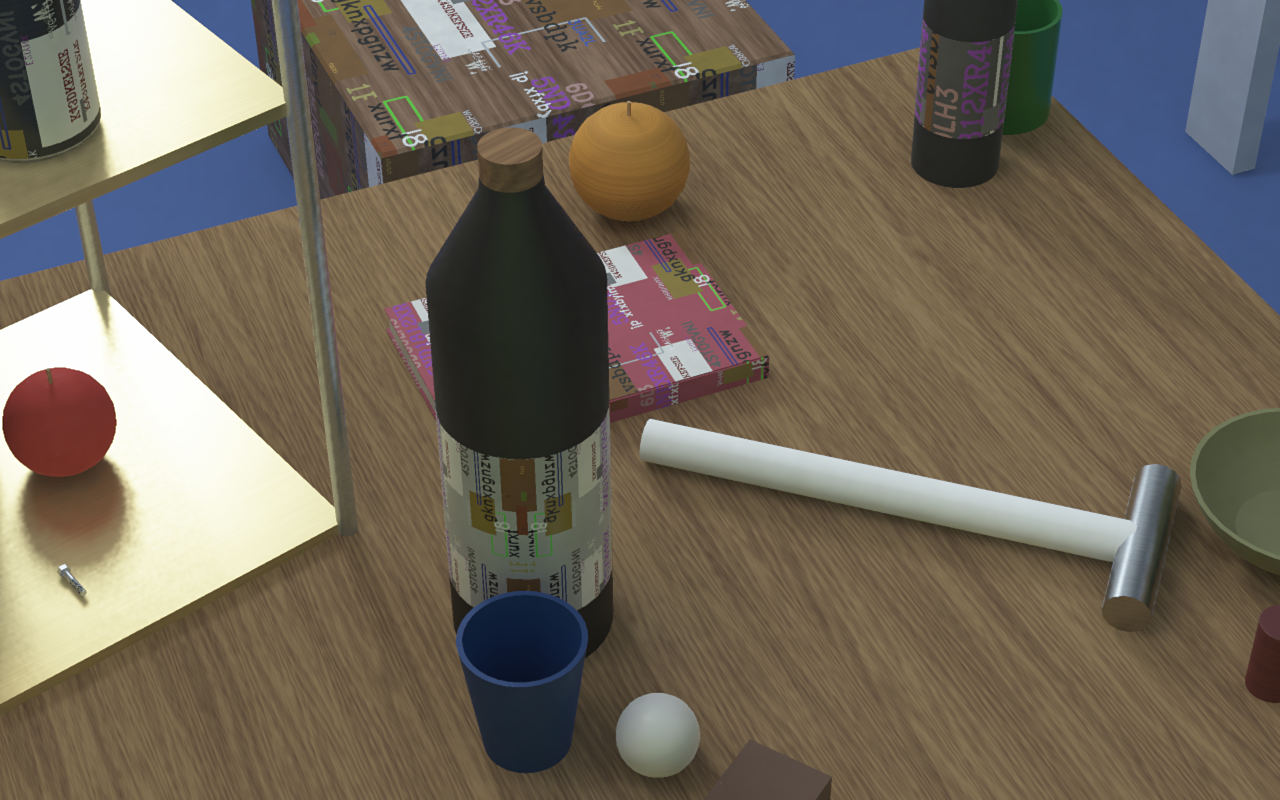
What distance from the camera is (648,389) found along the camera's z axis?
141.4cm

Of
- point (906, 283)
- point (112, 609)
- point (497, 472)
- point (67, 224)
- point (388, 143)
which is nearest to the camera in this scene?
point (497, 472)

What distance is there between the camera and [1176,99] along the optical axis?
10.724 ft

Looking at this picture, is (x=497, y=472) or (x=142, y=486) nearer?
(x=497, y=472)

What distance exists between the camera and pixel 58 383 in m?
1.34

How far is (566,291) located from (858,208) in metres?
0.50

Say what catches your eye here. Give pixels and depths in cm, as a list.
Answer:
- cup [519, 654]: 122.3 cm
- ball [657, 735]: 118.2 cm

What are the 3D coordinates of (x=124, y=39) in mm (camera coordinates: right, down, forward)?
(-261, -183, 1199)

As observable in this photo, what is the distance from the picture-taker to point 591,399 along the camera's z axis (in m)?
1.16

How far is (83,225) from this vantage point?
1.47 m

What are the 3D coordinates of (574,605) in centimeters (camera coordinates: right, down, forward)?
(-3.4, 10.8, 124.0)

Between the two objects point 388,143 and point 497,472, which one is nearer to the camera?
point 497,472

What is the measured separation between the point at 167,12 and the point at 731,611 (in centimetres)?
43.8

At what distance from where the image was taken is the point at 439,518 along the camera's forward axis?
135.6 cm

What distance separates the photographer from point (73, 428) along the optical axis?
4.382ft

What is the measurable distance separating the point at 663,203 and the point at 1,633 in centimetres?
51.4

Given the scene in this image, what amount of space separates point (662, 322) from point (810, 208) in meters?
0.17

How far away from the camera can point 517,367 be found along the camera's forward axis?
1124 millimetres
